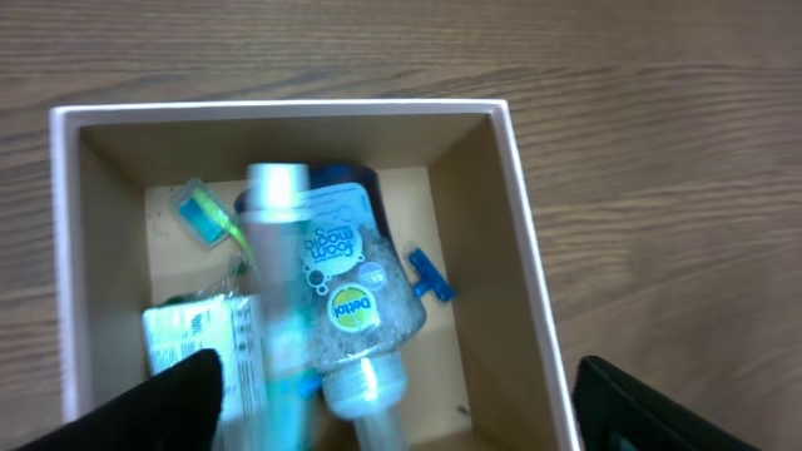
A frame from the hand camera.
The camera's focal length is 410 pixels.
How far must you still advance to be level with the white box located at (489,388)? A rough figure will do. 108 mm.
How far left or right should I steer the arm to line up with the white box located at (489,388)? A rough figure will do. 53 mm to the right.
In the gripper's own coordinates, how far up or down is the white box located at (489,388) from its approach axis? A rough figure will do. 125 mm down relative to the gripper axis.
